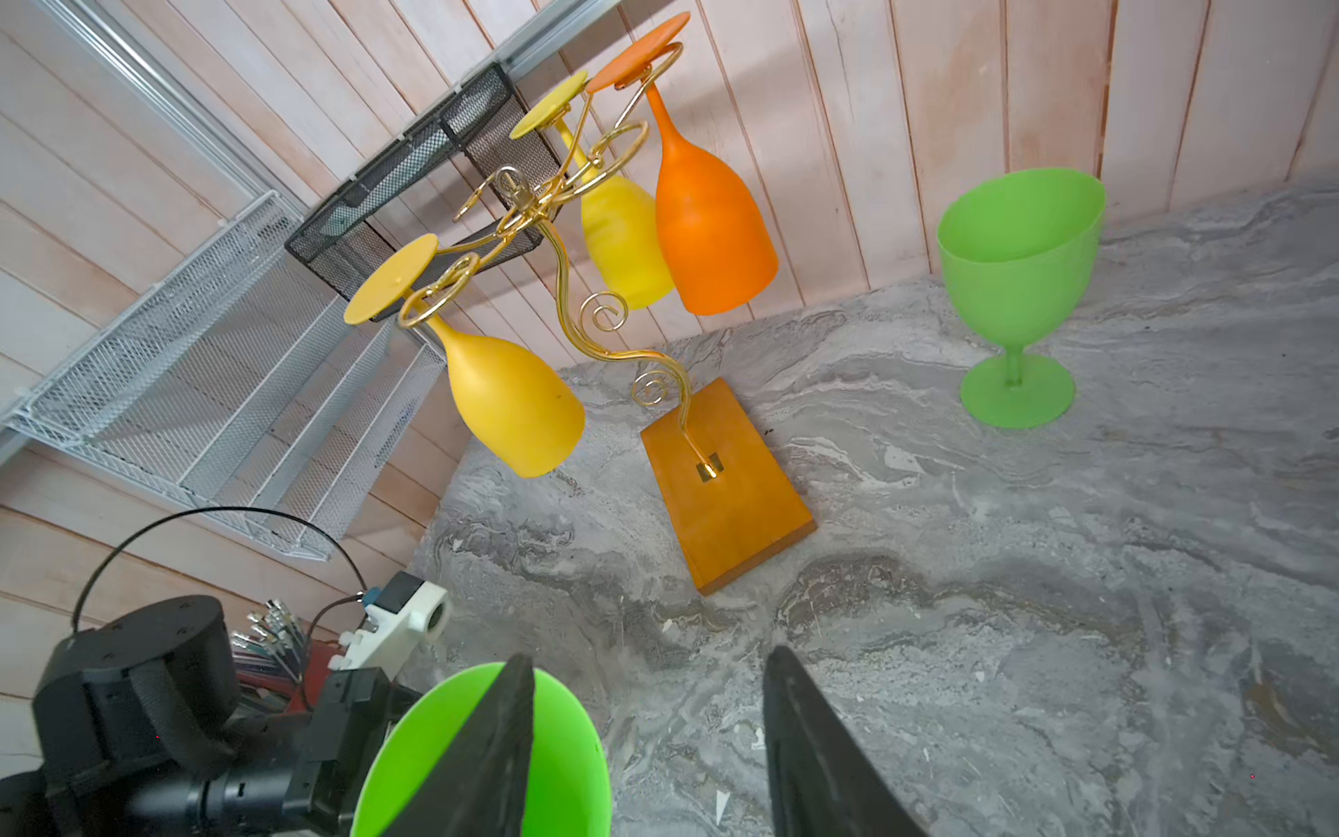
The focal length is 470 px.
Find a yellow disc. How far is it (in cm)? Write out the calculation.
Pixel: (388, 283)
Opposite edges: (349, 323), (436, 236)
Size in the image = √((436 - 349)² + (323 - 236)²) = 123 px
Actual size ≈ 8.2 cm
Depth = focal length × actual size / size in the image = 470 × 8.2 / 123 = 31.3 cm
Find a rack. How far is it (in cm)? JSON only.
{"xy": [309, 396], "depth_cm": 68.3}
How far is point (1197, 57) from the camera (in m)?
0.354
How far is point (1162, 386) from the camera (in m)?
0.343
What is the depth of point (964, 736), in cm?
29.4
